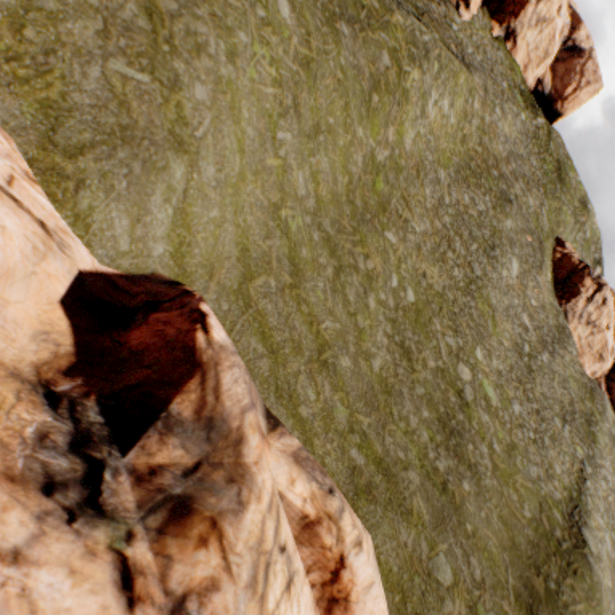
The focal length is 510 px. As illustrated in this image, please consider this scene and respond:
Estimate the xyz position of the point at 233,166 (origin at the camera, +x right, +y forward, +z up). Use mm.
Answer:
(-2246, 18023, 4538)

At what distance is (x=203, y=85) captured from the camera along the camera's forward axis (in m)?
17.4

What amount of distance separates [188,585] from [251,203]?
13.6 metres

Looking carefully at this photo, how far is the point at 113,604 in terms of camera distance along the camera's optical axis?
25.8 ft

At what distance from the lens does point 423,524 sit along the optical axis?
19.2 m

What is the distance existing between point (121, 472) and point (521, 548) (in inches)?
846

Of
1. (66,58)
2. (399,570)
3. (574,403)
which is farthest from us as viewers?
(574,403)

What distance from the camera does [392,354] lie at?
24590mm

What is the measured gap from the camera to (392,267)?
2828cm

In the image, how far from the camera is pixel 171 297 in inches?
521

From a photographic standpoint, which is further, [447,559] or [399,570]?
[447,559]

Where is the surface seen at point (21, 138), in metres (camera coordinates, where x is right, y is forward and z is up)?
(-6.10, 12.84, 3.59)

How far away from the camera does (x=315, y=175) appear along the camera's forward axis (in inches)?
957

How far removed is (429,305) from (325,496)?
1880 cm

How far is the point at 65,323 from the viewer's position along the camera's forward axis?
1149 cm

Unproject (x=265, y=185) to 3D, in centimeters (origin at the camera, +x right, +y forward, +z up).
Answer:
(-139, 2046, 450)

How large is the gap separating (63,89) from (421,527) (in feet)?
58.6

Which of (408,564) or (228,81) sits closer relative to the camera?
(408,564)

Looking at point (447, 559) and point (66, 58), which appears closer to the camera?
point (66, 58)

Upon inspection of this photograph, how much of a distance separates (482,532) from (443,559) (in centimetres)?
390

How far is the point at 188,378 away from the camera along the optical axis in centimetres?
1105

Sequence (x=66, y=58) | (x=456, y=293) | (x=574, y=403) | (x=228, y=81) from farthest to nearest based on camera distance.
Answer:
(x=574, y=403) → (x=456, y=293) → (x=228, y=81) → (x=66, y=58)

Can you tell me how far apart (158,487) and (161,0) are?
14490 mm
